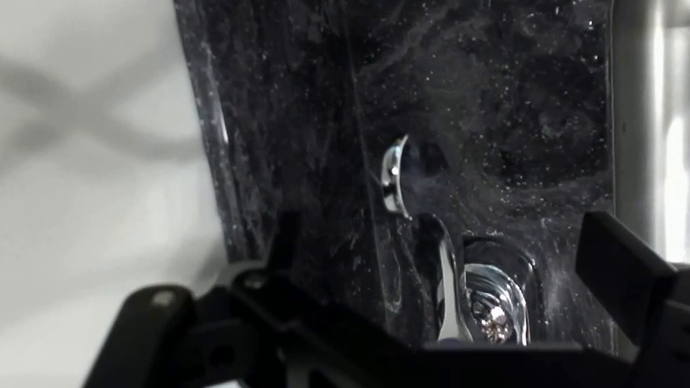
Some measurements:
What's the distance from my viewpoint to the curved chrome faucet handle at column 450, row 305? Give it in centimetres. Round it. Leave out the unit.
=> 21
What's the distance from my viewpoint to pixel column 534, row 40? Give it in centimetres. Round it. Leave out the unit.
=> 22
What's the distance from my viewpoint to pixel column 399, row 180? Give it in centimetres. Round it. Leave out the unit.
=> 27
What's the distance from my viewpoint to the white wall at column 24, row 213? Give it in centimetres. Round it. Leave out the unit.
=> 13
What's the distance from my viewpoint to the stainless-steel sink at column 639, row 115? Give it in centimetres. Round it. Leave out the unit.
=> 22
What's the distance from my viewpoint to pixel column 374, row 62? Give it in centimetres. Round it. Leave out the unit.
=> 26
